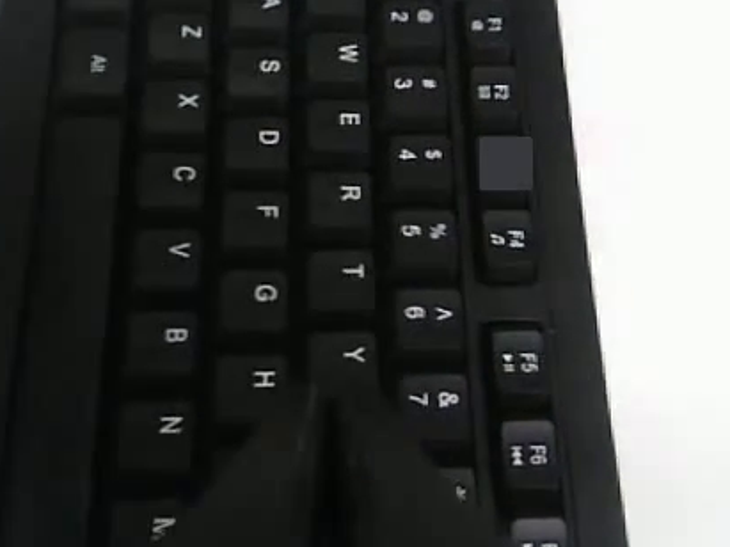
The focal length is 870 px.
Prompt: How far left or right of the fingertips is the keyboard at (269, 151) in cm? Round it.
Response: 1 cm to the left.

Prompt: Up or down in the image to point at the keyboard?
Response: Up.

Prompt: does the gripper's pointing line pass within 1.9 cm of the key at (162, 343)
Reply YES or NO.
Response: NO.

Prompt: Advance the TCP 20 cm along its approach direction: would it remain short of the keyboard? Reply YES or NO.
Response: NO.

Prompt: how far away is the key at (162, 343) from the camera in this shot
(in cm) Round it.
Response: About 18 cm.

